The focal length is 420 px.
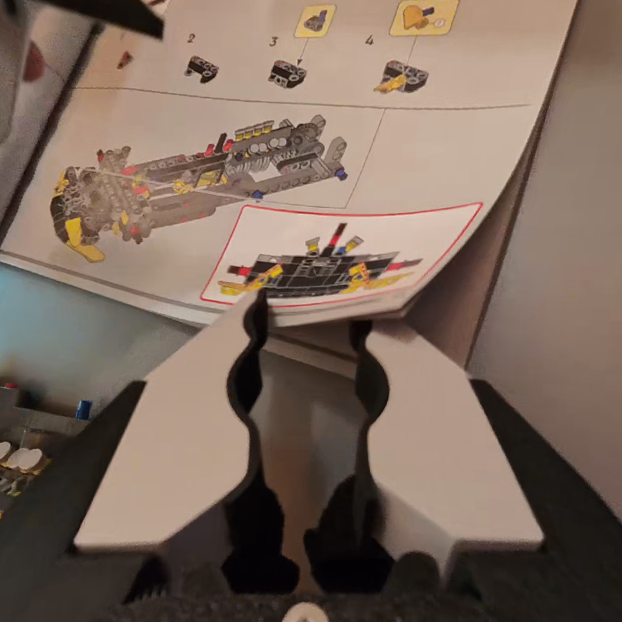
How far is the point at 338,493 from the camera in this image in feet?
0.47

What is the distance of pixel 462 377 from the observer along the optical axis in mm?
94

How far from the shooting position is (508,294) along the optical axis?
14.7 cm

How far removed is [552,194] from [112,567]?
0.17 meters

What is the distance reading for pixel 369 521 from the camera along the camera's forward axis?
0.07 m

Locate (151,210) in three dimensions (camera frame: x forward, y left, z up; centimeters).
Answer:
(21.2, 7.8, 4.7)

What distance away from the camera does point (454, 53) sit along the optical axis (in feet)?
0.60

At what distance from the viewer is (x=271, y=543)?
0.482 feet

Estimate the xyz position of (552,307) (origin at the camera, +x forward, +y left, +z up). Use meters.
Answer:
(0.141, -0.081, 0.000)

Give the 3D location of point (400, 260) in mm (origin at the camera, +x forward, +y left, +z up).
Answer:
(154, -32, 17)

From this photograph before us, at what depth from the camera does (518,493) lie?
6.7cm

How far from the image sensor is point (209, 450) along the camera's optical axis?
3.00 inches

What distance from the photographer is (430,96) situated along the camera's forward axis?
18.0 cm
